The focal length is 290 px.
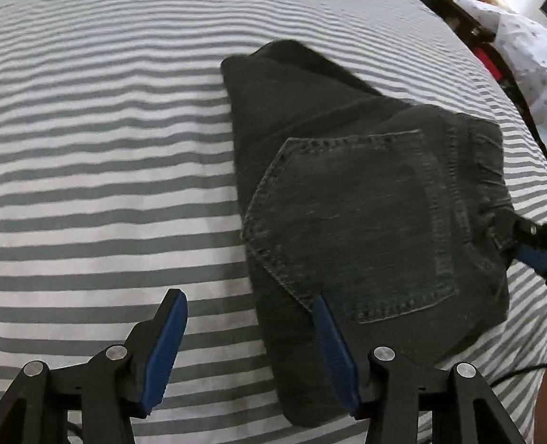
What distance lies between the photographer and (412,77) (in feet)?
1.01

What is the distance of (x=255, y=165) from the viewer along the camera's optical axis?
0.15 metres

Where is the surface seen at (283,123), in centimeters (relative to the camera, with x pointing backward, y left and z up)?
(-15.9, -0.6, 5.5)

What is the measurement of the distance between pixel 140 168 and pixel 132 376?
0.399 feet

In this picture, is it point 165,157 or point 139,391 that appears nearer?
point 139,391

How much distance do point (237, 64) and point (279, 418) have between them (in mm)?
225

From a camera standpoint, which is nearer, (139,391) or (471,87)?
(139,391)

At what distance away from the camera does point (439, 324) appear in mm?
138

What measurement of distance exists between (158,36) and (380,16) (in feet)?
1.31

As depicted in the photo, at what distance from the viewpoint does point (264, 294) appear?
13.3 centimetres

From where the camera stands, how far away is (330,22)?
0.31 meters

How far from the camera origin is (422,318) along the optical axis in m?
0.14

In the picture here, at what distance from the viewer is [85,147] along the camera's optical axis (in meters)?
0.15

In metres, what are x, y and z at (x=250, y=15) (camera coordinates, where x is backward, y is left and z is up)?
(-0.266, 0.020, 0.230)

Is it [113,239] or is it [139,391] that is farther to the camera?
[113,239]

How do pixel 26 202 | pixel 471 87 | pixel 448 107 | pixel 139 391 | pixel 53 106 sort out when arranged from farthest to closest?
pixel 471 87, pixel 448 107, pixel 53 106, pixel 26 202, pixel 139 391

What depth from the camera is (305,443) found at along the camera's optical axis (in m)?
0.12

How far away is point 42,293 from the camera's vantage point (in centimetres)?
10.8

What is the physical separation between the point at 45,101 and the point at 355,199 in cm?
22.2

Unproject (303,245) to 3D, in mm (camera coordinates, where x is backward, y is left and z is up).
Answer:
(-136, -14, -11)

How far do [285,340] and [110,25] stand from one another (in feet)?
1.01

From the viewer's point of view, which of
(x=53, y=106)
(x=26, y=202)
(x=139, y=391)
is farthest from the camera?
(x=53, y=106)

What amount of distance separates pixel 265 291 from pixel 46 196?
0.435 ft
